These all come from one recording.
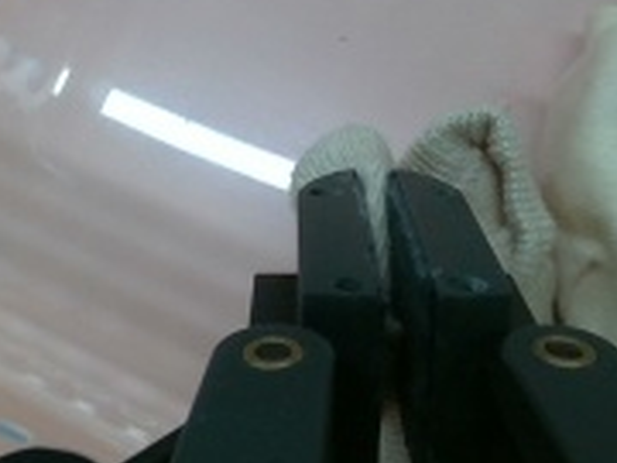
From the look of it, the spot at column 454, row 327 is 3.1 inches from the camera.
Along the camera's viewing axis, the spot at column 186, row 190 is 6.5 inches out.
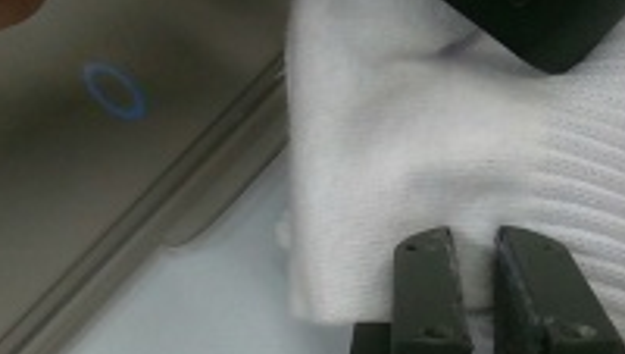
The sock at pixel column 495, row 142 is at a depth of 3.8 inches.
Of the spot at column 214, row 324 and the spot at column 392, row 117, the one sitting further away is the spot at column 214, row 324.
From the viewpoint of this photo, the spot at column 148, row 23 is 8.0 inches away.
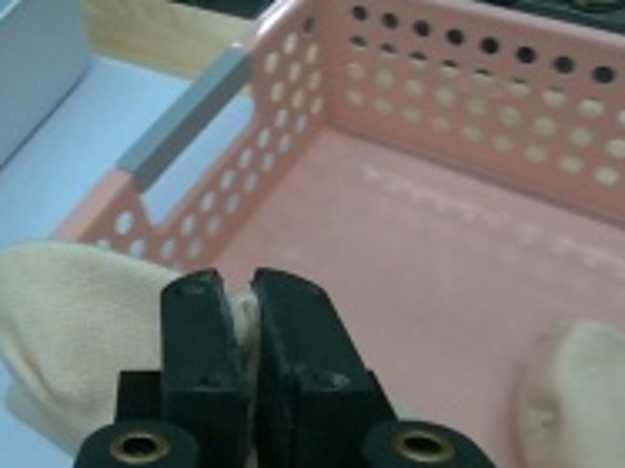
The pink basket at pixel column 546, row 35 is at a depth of 12.4 inches.
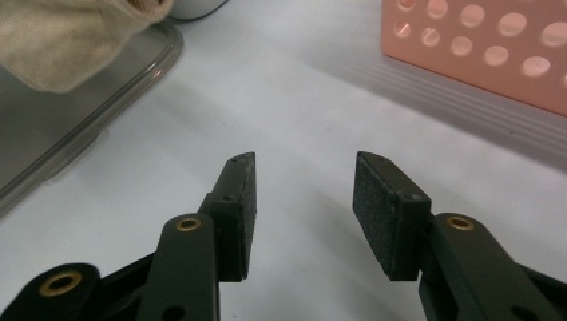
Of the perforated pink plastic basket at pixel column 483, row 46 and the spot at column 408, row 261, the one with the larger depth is the perforated pink plastic basket at pixel column 483, row 46.
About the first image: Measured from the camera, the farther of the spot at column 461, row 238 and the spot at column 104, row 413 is the spot at column 104, row 413.
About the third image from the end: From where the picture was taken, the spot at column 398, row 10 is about 4.0 inches away.
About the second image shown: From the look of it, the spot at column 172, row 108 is 7.1 inches from the camera.
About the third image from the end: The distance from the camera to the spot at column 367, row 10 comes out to 4.1 inches.
